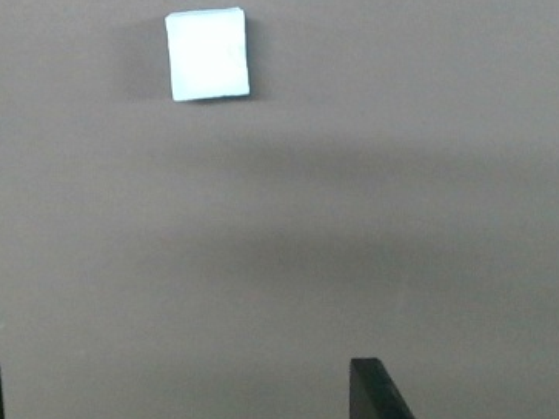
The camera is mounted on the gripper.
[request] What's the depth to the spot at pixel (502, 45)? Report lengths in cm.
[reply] About 50.5 cm
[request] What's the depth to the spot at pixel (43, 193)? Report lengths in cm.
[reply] About 51.3 cm
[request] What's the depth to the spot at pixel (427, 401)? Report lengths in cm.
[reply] About 61.5 cm
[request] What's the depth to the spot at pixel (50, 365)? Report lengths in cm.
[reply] About 57.0 cm
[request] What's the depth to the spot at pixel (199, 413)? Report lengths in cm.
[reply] About 60.0 cm
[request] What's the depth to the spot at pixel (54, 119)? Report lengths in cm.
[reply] About 49.2 cm
